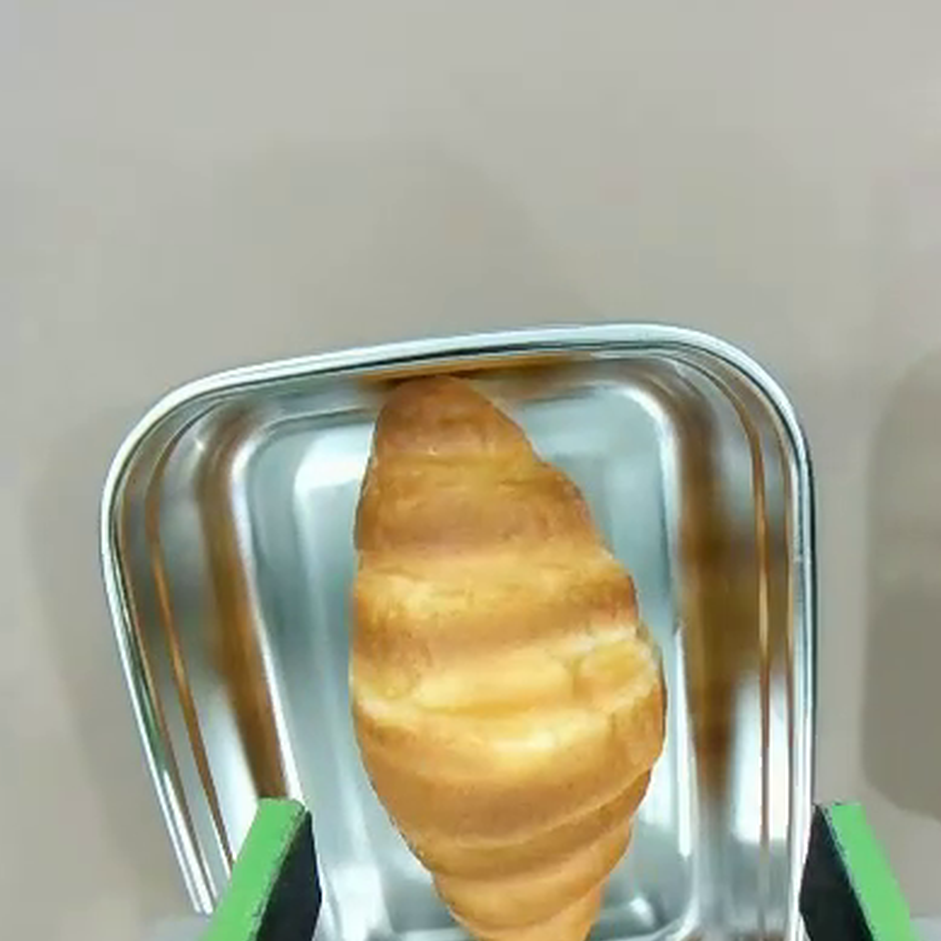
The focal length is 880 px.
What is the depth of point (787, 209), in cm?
19.3
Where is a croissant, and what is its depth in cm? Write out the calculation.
Position in the image: (506, 700)
Edge pixels: (351, 678), (661, 678)
Size in pixels = 661 - 351 = 310 px
Real size ≈ 6.4 cm
Depth = focal length × real size / size in pixels = 880 × 6.4 / 310 = 18.2 cm
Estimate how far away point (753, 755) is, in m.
0.190
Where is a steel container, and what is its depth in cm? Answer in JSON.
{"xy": [784, 603], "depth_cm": 16.7}
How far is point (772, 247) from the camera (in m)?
0.196
